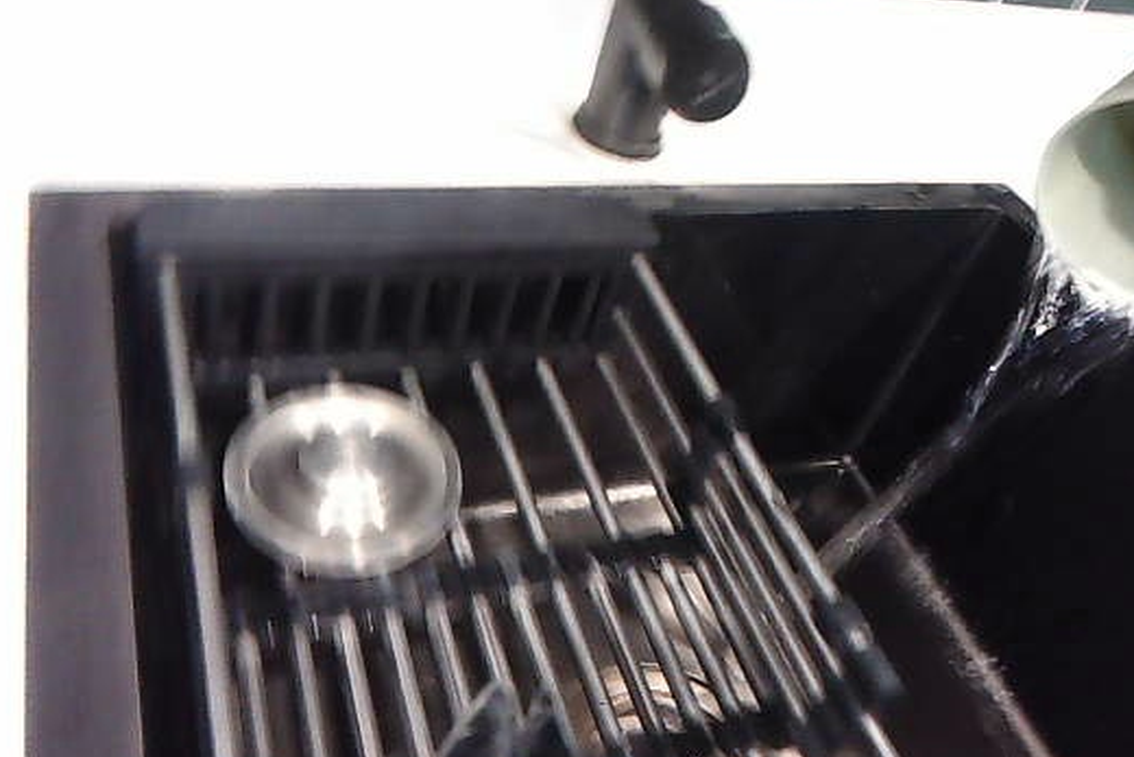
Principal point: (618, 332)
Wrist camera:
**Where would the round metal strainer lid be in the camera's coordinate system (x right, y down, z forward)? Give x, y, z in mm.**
(-103, 54, 367)

